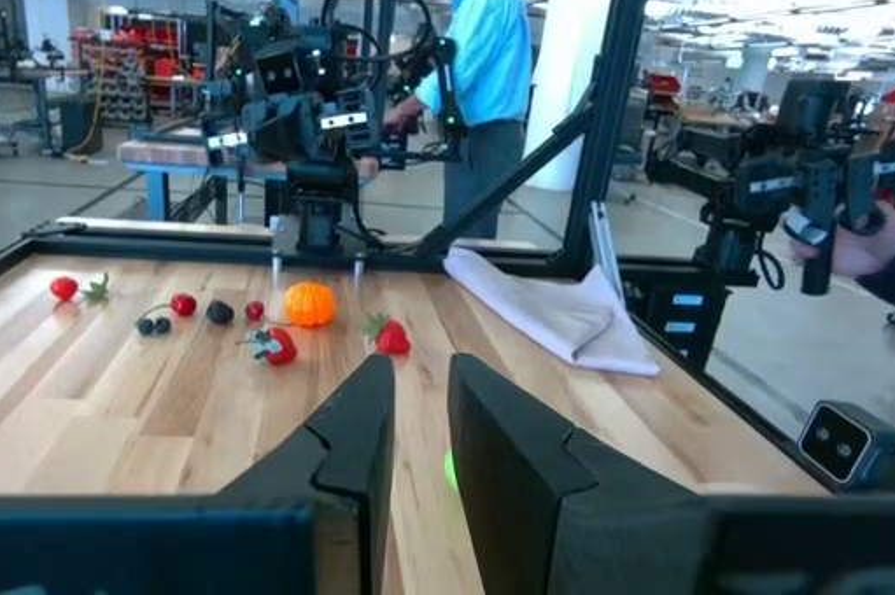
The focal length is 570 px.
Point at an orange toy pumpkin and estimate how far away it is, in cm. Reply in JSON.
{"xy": [310, 300], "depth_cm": 57.0}
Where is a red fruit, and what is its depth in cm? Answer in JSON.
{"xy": [65, 287], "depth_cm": 58.6}
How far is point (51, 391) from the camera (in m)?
0.431
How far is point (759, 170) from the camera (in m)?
0.714
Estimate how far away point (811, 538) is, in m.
0.036
